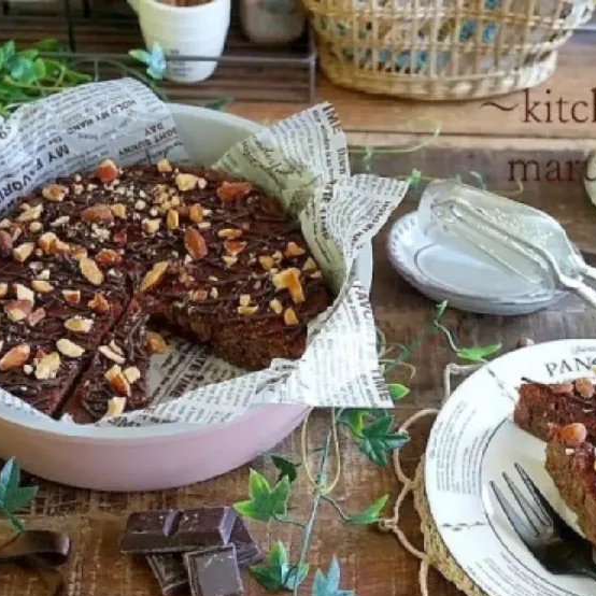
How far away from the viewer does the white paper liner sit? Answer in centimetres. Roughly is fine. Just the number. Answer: 94
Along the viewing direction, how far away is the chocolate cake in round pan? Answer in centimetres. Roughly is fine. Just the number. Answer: 89
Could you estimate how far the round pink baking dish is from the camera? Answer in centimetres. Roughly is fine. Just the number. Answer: 78
